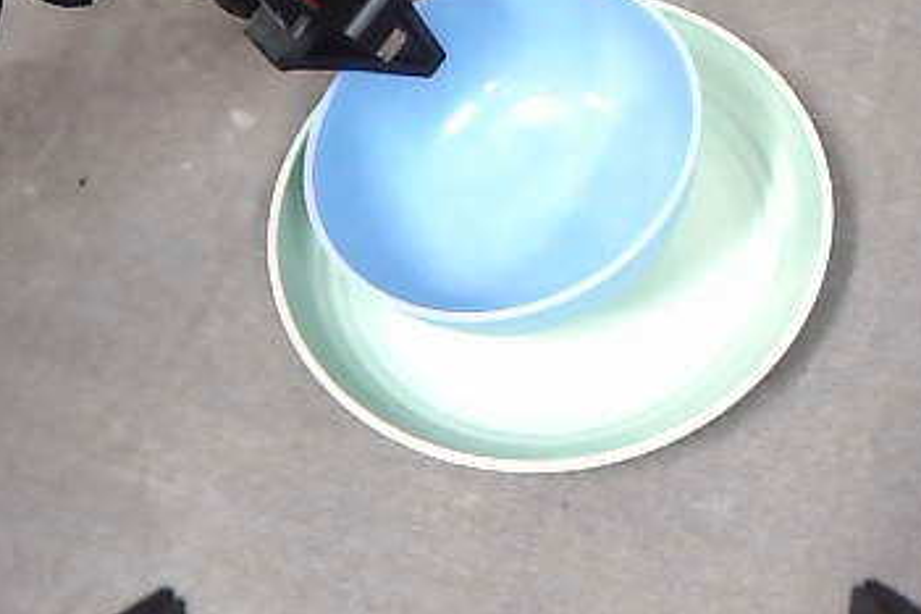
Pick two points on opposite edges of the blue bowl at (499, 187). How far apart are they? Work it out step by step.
Physical size ~ 13.5 cm
Edge pixels: (368, 282), (659, 16)
Size in pixels = sqrt((659 - 368)**2 + (282 - 16)**2) = 394 px
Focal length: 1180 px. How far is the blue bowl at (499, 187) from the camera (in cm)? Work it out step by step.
Distance from the camera = focal length * physical size / size in pixels = 1180 * 13.5 / 394 = 40.4 cm
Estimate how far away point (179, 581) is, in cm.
39.9
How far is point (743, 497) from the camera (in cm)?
38.9
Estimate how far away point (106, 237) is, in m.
0.464
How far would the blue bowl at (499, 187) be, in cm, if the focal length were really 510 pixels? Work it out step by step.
Distance from the camera = focal length * physical size / size in pixels = 510 * 13.5 / 394 = 17.5 cm
